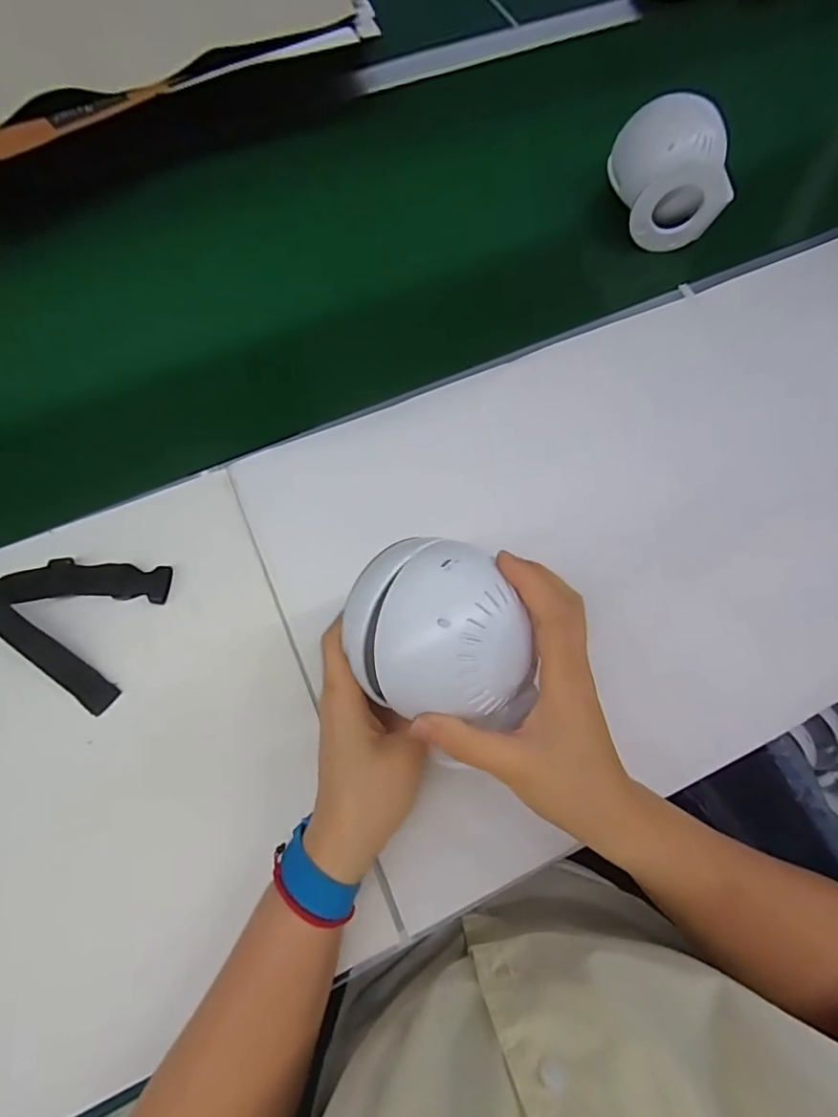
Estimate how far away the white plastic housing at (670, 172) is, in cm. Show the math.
Opposite edges: (670, 93), (670, 251)
Real size ≈ 15.6 cm
Apparent size = 251 − 93 = 158 px
Focal length ≈ 530 px
Distance from the camera = focal length × real size / apparent size = 530 × 15.6 / 158 = 52.3 cm
